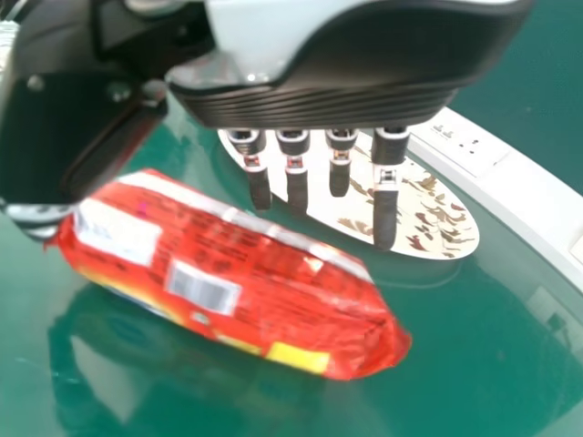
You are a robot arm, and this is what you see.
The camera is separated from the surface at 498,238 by 40.1 cm.
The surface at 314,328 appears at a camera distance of 12.7 cm.
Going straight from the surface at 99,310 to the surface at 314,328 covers 9.5 cm.
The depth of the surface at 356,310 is 12.8 cm.
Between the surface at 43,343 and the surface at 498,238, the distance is 45.6 cm.
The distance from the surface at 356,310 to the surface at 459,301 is 15.6 cm.
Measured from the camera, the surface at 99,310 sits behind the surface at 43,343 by 2.5 cm.
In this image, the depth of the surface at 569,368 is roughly 22.2 cm.
